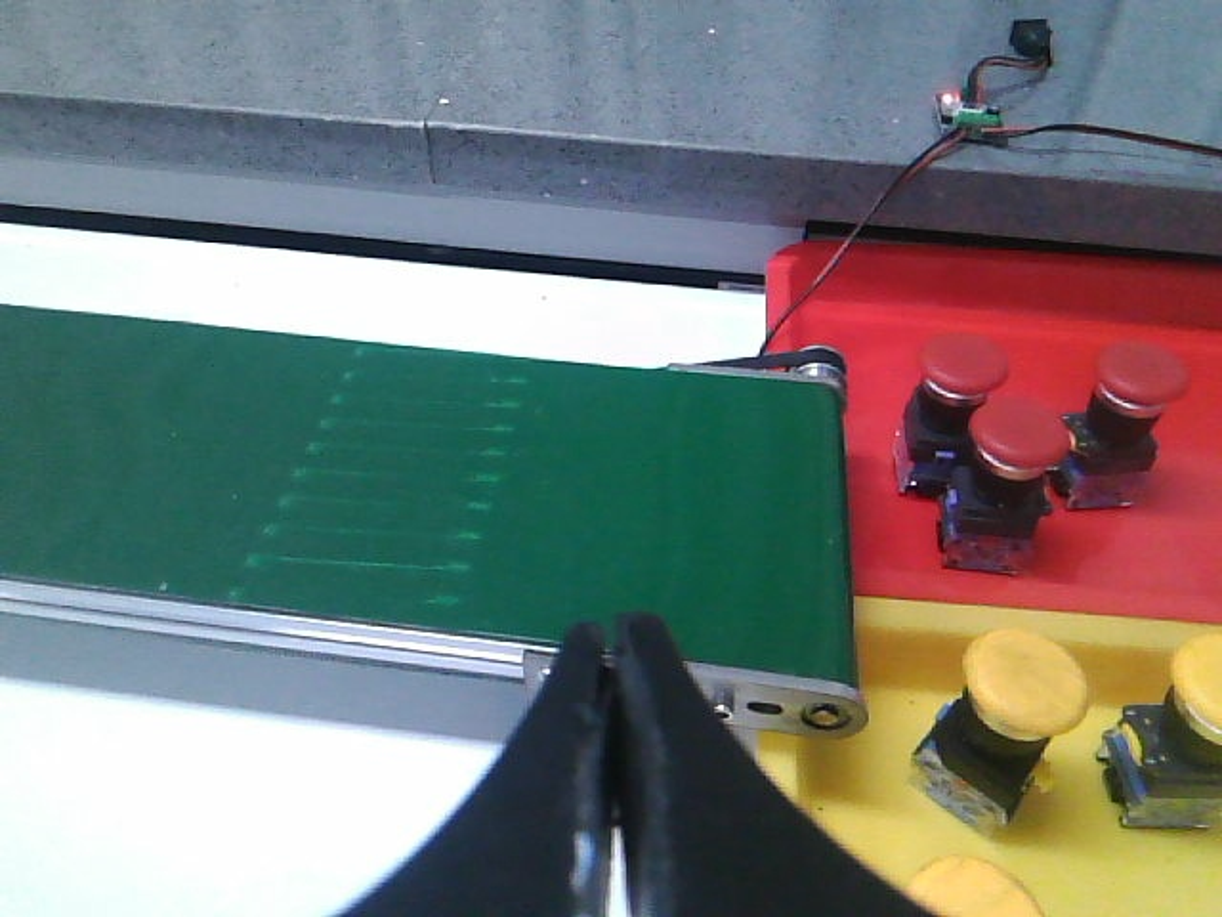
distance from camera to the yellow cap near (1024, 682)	29.5 cm
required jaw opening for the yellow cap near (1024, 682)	3.6 cm
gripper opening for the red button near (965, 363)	3.5 cm
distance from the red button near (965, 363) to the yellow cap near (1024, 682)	16.1 cm
